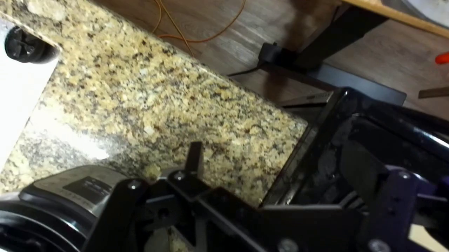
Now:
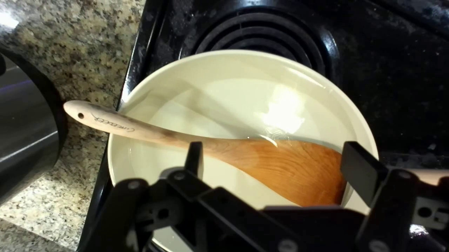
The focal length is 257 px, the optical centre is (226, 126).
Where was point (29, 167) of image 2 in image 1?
out of view
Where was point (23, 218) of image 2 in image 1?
out of view
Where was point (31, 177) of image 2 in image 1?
out of view
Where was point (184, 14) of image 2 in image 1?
[326, 175]
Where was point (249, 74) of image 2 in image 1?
hidden
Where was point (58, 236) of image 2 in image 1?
out of view
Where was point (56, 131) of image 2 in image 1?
out of view
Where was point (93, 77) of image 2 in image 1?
hidden
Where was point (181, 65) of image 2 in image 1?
hidden
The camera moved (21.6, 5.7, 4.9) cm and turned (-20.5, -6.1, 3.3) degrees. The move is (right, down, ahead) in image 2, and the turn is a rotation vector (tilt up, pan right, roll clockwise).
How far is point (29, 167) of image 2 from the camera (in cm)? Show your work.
In image 1: out of view, so can't triangulate
Depth ≈ 35.7 cm
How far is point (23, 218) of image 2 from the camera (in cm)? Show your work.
In image 1: out of view, so can't triangulate
Depth ≈ 54.0 cm
